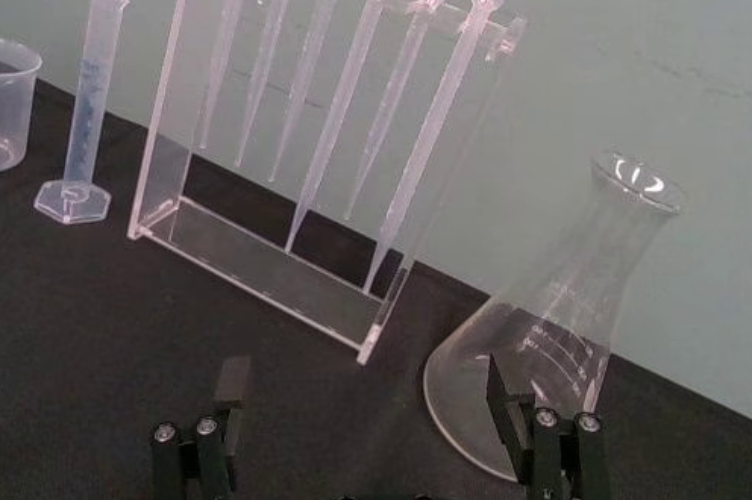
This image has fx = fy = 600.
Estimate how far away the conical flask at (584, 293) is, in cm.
27.6
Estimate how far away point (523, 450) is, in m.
0.145
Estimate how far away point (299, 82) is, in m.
0.299
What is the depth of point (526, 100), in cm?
61.2
